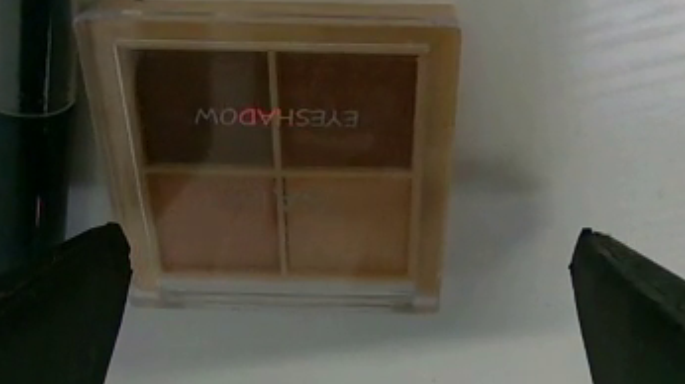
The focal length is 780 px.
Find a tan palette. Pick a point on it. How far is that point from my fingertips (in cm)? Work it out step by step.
Where the fingertips would meet: pixel (348, 244), depth ≈ 14.9 cm
Tan palette: pixel (278, 135), depth ≈ 15.2 cm
Ahead = object depth - fingertip depth = 15.2 - 14.9 = 0.3 cm
Right of the fingertips ≈ -1.4 cm
Down from the fingertips ≈ -2.1 cm
Total distance = √(ahead² + right² + down²) = √(0.3² + (-1.4)² + (-2.1)²) = 2.5 cm
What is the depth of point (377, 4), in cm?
14.2
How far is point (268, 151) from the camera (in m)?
0.154
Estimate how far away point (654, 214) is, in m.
0.167
